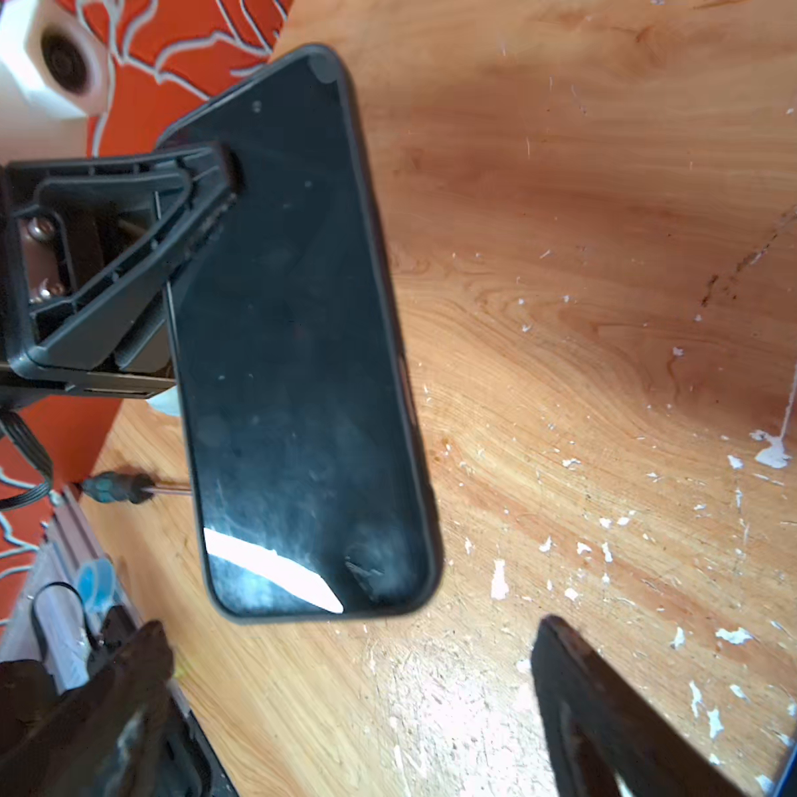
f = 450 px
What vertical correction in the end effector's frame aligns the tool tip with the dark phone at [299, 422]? 2.8 centimetres up
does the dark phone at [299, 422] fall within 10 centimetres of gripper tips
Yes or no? yes
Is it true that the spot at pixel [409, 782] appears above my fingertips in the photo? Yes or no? no
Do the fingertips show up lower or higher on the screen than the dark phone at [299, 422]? lower
